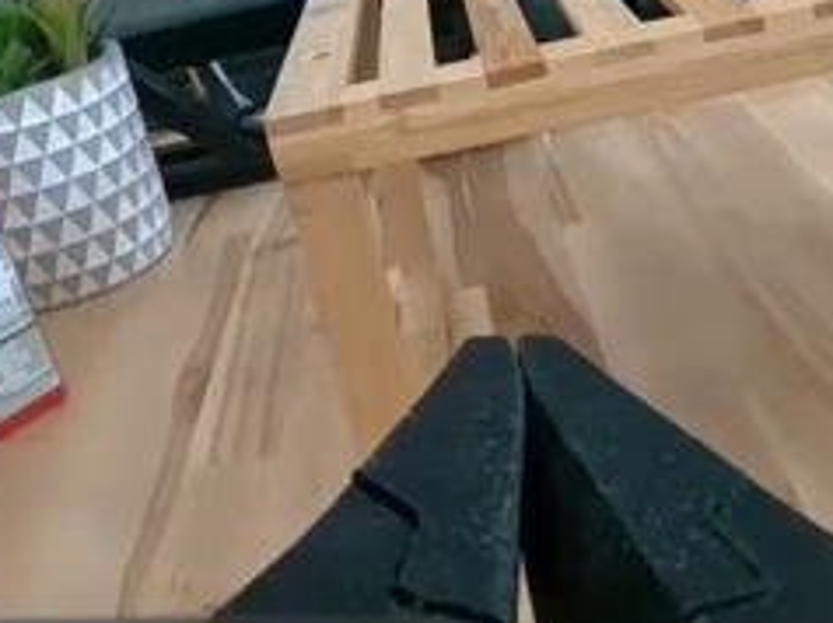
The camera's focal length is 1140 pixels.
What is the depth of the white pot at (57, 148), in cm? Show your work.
True size: about 12.0 cm
Edge pixels: (12, 95), (73, 299)
Size in pixels = sqrt((73 - 12)^2 + (299 - 95)^2) = 213 px
Distance = focal length * true size / size in pixels = 1140 * 12.0 / 213 = 64.2 cm
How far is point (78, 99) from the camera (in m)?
0.618
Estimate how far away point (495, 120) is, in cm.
28.2
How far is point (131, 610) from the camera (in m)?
0.385
